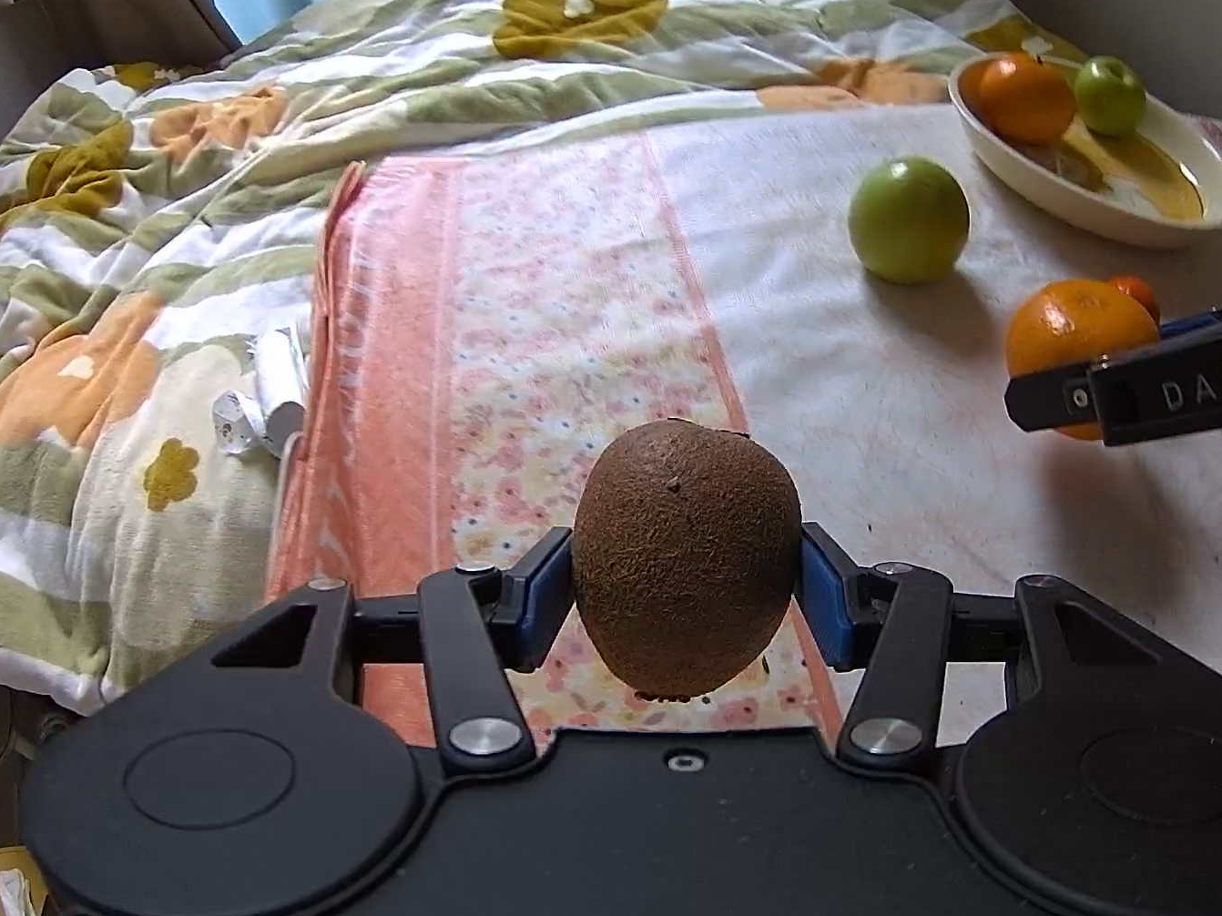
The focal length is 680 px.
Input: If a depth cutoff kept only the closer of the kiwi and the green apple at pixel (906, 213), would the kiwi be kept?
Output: yes
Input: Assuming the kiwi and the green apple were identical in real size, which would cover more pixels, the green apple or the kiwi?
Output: the kiwi
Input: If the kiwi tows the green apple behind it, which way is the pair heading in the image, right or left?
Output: left
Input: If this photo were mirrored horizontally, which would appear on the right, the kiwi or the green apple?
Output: the kiwi
